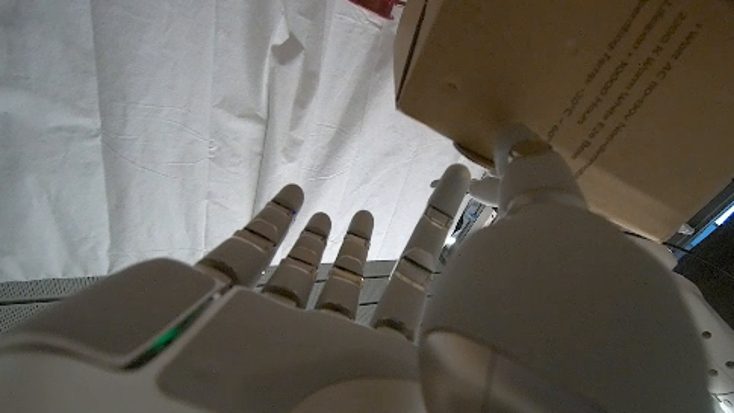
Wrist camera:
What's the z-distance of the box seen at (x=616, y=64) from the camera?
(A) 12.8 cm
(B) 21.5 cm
A
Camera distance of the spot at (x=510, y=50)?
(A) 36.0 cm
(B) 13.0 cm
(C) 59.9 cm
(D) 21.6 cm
B
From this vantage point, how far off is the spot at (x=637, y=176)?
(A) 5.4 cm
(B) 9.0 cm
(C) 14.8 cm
C
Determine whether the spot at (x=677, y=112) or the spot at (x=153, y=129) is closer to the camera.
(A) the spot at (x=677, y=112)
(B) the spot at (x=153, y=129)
A
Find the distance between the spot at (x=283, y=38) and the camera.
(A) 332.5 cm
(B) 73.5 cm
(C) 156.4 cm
B
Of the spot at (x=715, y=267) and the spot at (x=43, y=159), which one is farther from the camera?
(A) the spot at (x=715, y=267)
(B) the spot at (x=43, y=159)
A
